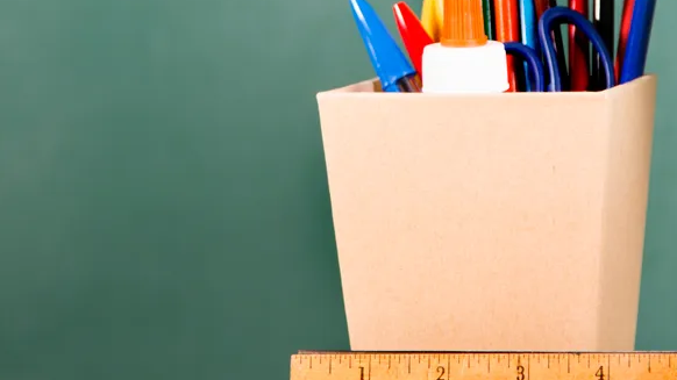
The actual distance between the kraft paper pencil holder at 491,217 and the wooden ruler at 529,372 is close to 53 mm.
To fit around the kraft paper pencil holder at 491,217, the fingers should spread 103 mm.
